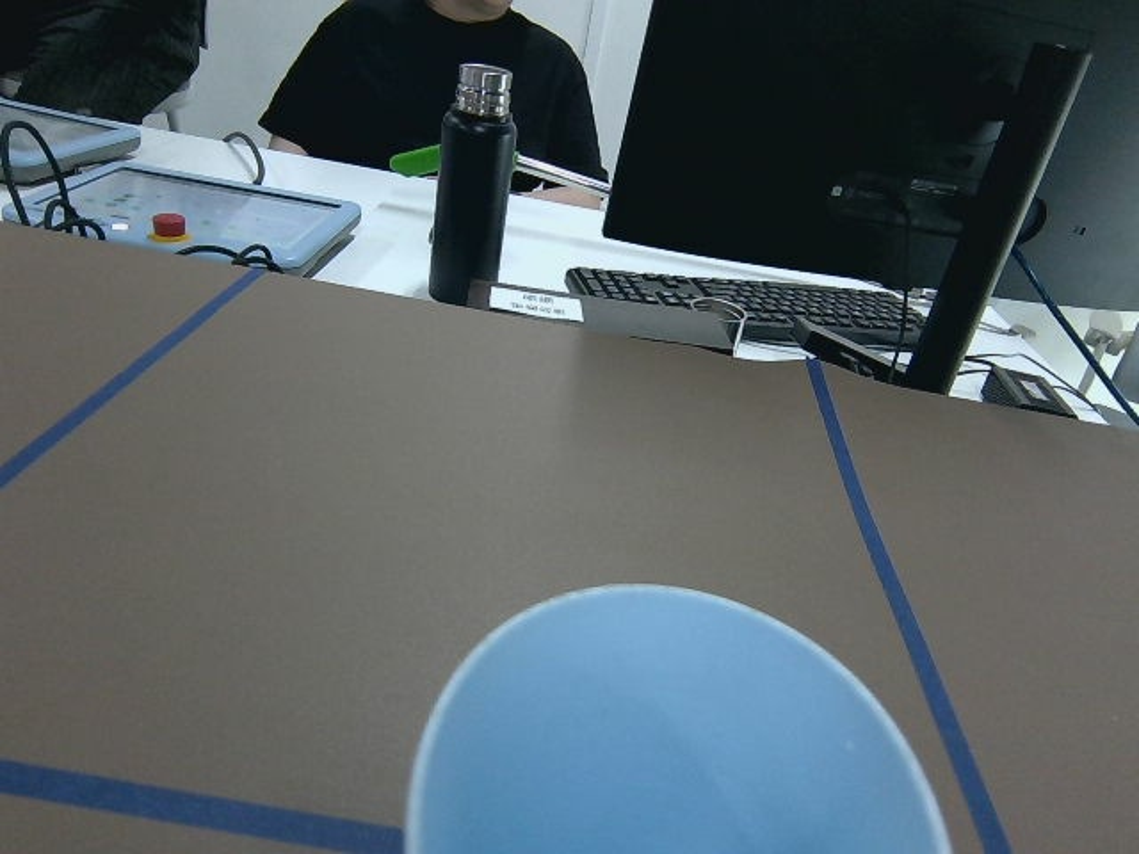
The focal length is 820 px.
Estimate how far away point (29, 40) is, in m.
1.311
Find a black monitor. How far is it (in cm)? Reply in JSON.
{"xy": [837, 132], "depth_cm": 63.2}
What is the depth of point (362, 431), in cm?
43.0
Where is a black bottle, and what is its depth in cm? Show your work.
Position in the image: (472, 187)
Edges: (438, 182), (509, 189)
Apparent span = √((509 − 438)² + (189 − 182)²) = 71 px
Physical span ≈ 6.8 cm
Depth = focal length × physical span / apparent span = 820 × 6.8 / 71 = 78.5 cm
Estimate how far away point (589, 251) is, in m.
1.039
